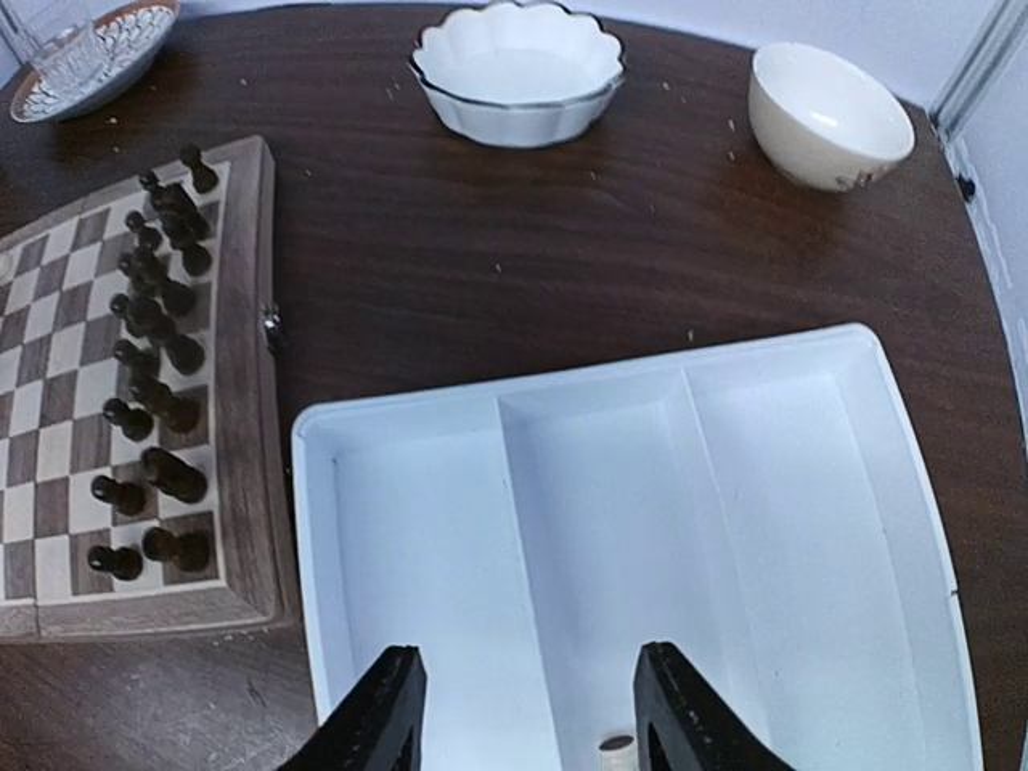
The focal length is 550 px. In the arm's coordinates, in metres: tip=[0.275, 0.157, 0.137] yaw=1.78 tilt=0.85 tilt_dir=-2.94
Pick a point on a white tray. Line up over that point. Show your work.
White tray: pixel (726, 501)
Going straight down, the gripper lands at: (529, 646)
Gap right in the image ≈ 0.091 m
Gap up in the image ≈ 0.059 m
Image right, in the arm's axes = (cos(yaw), sin(yaw)) = (cos(1.78), sin(1.78)) = (-0.208, 0.978)
Image up, in the arm's axes = (-sin(yaw), cos(yaw)) = (-0.978, -0.208)
Move = gap right × image right + gap up × image up = 0.091 × (-0.208, 0.978) + 0.059 × (-0.978, -0.208) = (-0.077, 0.077) m
Goal = tip + move = (0.275, 0.157) + (-0.077, 0.077) = (0.198, 0.234) m
Distance to move = √((-0.077)² + 0.077²) = 0.109 m
Lined up before the move (within 0.02 m)? 0.109 ≥ 0.02, so no
